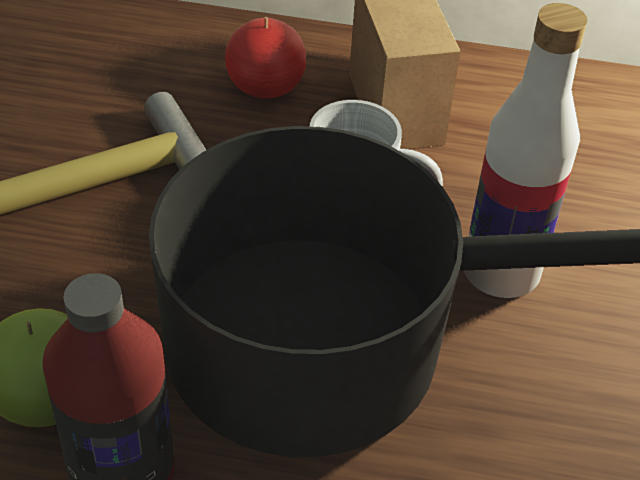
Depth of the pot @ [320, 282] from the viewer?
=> About 818 millimetres.
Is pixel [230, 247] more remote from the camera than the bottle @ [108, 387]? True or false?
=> True.
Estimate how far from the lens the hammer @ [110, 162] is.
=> About 870 millimetres.
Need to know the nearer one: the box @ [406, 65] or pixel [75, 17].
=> The box @ [406, 65].
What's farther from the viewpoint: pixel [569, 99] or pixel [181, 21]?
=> Pixel [181, 21].
